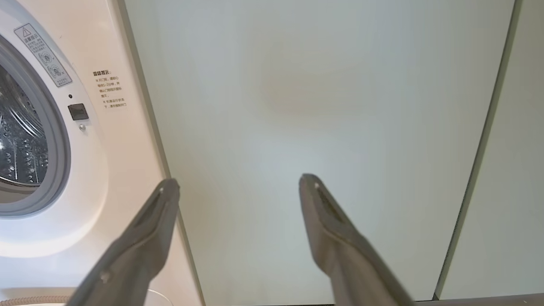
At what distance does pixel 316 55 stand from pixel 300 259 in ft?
1.075

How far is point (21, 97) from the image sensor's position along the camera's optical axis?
401 mm

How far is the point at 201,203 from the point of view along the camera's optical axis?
0.429 m

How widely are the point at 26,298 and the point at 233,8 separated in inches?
24.89

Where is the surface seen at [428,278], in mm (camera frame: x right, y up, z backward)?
(268, -215, -525)

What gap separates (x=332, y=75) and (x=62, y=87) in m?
0.346

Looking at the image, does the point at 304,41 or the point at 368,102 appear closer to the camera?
the point at 304,41

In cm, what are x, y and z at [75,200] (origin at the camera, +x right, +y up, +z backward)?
(-32.0, -7.8, -44.2)

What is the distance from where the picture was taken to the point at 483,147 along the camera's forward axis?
40.2cm

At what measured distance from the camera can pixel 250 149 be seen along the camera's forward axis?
1.276 feet

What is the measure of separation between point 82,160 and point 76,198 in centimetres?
7.9

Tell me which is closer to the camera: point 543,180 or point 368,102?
point 368,102

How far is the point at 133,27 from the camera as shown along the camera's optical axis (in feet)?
1.012

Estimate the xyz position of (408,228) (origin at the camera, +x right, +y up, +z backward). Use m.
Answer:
(0.208, -0.117, -0.469)

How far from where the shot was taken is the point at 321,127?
0.379 meters

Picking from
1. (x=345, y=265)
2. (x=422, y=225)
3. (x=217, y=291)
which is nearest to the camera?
(x=345, y=265)

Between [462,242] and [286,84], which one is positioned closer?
[286,84]

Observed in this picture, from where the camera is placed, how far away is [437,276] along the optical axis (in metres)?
0.524

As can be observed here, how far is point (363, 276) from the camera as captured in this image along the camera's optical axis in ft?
0.236

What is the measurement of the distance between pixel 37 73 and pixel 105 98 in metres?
0.107

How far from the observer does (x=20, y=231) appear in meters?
0.474

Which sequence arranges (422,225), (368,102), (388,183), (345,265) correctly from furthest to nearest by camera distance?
(422,225), (388,183), (368,102), (345,265)

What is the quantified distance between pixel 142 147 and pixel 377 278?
1.217 feet
